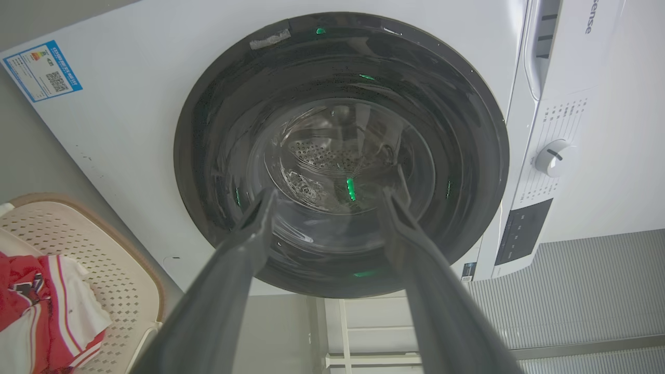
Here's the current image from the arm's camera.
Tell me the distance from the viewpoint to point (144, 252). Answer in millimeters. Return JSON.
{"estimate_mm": 569}
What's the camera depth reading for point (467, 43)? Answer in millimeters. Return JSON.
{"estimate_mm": 295}
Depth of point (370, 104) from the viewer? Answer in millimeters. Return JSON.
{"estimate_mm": 345}
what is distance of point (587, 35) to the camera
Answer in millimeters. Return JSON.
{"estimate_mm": 297}
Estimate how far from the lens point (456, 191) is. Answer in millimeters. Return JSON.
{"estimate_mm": 385}
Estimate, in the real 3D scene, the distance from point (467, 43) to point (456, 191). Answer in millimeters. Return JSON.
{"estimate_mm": 202}
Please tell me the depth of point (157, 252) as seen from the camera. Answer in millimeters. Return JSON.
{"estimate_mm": 571}
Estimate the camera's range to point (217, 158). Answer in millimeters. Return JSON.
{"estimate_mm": 379}
